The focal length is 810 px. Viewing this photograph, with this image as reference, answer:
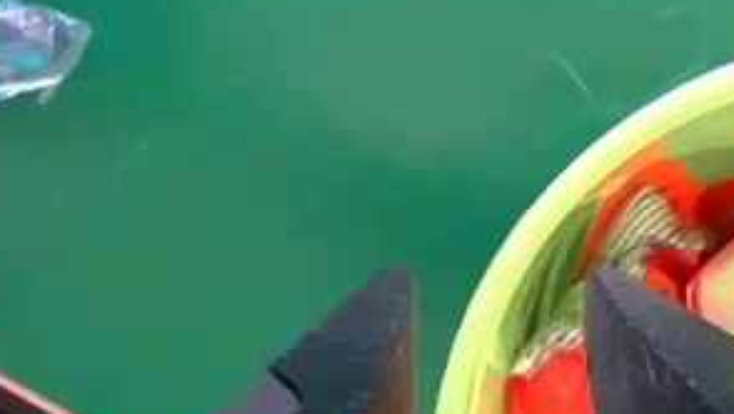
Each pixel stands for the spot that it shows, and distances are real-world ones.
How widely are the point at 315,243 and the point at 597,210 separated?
0.300ft

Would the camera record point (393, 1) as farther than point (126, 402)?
No

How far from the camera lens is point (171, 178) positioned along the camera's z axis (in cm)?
26.9

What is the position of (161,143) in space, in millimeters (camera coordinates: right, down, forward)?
(-65, -21, 268)

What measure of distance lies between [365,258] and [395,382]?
0.575ft

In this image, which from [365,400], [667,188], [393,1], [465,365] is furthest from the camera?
[393,1]

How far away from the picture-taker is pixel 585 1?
0.23 meters

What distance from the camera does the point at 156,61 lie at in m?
0.27

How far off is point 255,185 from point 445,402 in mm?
141

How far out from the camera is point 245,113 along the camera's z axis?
0.26 m

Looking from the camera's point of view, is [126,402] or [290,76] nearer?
[290,76]

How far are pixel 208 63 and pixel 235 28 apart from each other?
1.4 centimetres

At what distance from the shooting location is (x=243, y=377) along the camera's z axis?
271 millimetres

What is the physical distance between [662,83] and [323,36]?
104 millimetres

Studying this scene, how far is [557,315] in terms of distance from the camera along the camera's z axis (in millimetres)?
193

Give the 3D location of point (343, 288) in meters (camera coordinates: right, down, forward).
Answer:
(-0.007, 0.025, 0.260)

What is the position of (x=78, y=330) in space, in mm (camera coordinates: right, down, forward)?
(-95, 41, 282)

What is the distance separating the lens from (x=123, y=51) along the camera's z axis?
26.8 cm

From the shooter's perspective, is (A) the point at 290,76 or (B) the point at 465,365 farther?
(A) the point at 290,76

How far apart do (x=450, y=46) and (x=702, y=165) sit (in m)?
0.08

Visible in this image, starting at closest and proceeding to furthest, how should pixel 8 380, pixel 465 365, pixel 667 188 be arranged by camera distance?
pixel 465 365, pixel 667 188, pixel 8 380

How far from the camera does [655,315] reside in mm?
86

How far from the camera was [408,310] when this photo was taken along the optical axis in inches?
3.65
